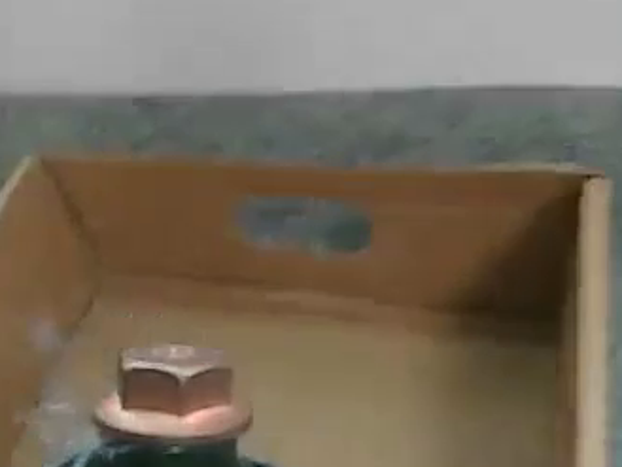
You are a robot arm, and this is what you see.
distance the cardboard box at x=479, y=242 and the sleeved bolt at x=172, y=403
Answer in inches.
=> 7.7 in
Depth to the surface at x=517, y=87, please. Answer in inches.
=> 15.4 in
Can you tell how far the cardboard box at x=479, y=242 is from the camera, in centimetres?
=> 29.0 cm
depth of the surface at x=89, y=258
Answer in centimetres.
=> 34.7 cm
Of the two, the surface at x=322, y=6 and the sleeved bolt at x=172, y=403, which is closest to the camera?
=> The sleeved bolt at x=172, y=403
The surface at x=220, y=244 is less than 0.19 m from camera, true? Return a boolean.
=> False
